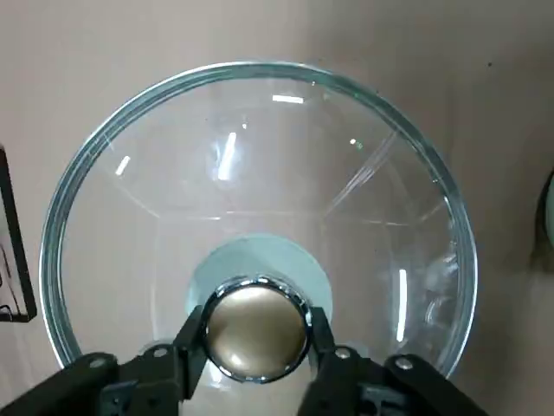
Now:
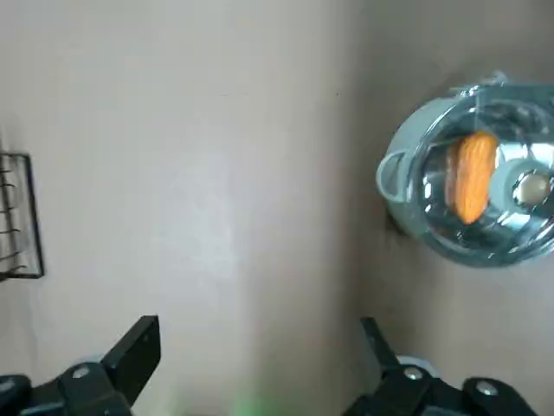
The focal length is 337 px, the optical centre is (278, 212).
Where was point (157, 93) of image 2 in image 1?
[194, 50]
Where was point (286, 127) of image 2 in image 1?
hidden
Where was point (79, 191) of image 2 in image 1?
hidden
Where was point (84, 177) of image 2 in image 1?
hidden
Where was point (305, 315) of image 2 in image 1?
hidden
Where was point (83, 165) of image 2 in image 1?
hidden
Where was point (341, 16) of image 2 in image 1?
out of view
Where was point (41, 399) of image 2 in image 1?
on the gripper
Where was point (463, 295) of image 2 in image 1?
out of view
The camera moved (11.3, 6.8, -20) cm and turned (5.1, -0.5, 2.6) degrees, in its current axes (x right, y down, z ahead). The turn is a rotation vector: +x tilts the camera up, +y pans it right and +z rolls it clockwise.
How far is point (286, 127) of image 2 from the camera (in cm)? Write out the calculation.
Same point in image 1: hidden, so can't triangulate
Estimated depth ≈ 56.8 cm
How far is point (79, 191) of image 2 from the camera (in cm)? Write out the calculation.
Same point in image 1: hidden, so can't triangulate
Estimated depth ≈ 60.1 cm
